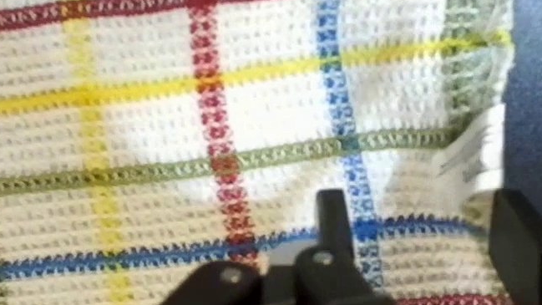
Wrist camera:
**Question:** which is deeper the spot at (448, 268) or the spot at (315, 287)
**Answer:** The spot at (448, 268)

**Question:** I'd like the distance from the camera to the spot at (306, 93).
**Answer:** Around 203 mm

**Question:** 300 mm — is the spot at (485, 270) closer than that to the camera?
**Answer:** Yes

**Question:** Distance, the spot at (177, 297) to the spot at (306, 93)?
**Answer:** Around 105 mm

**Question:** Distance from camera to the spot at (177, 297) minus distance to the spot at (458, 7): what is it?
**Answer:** Around -80 mm

